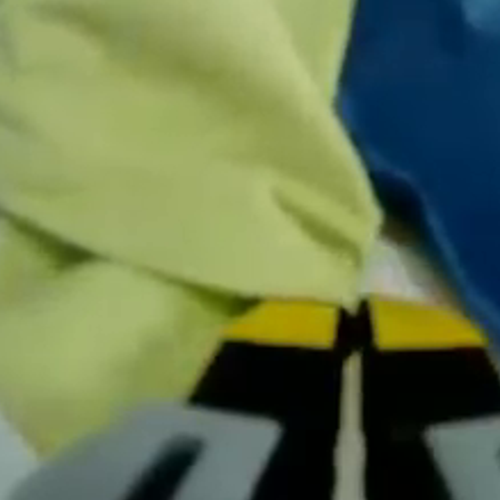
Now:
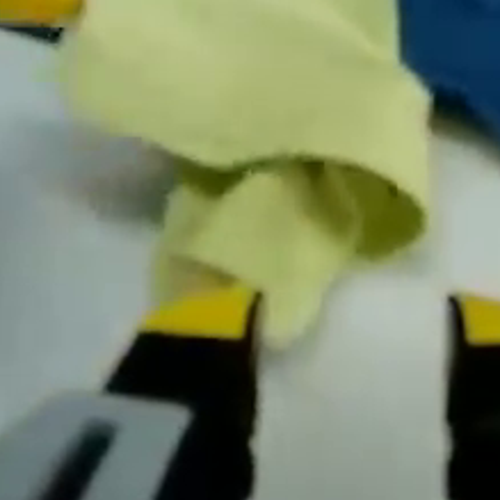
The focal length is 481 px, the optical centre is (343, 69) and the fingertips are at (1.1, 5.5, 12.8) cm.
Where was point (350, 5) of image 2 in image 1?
out of view
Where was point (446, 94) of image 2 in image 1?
[383, 173]
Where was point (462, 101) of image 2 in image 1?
[407, 193]
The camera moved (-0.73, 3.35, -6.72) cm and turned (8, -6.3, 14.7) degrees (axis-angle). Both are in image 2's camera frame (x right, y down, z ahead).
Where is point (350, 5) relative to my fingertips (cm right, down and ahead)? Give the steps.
In image 1: out of view, so can't triangulate
Depth by eye ≈ 27.3 cm
Right of the camera = (x − centre x) × depth ÷ focal length = (350 − 343) × 27.3 ÷ 481 = 0.4 cm
Down from the camera = (y − centre y) × depth ÷ focal length = (5 − 69) × 27.3 ÷ 481 = -3.6 cm
From the fingertips = (right, down, depth) − fingertips = (0.4, -3.6, 27.3) − (1.1, 5.5, 12.8) = (-0.7, -9.1, 14.5) cm
Would the fingertips close on that exact spot? no
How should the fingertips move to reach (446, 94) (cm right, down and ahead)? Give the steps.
In image 1: (383, 173)
Lens distortion: small
With the camera's turn undone = (383, 173) rotated by (-8, 6.3, -14.7) degrees = (475, 226)
Parallax in y = 226 − 94 = 132 px
Pixels from centre = 226 − 69 = 157 px
Depth = (focal length × move down − pixels from centre × move ahead) ÷ parallax = (481 × 3.35 − 157 × (-6.72)) ÷ 132 = (1611.35 − (-1055.04)) ÷ 132 = 2666.39 ÷ 132 = 20.2 cm
Right of the camera = (x − centre x) × depth ÷ focal length = (446 − 343) × 20.2 ÷ 481 = 4.3 cm
Down from the camera = (y − centre y) × depth ÷ focal length = (94 − 69) × 20.2 ÷ 481 = 1.0 cm
From the fingertips = (right, down, depth) − fingertips = (4.3, 1.0, 20.2) − (1.1, 5.5, 12.8) = (3.2, -4.5, 7.4) cm
Would the fingertips close on that exact spot? no
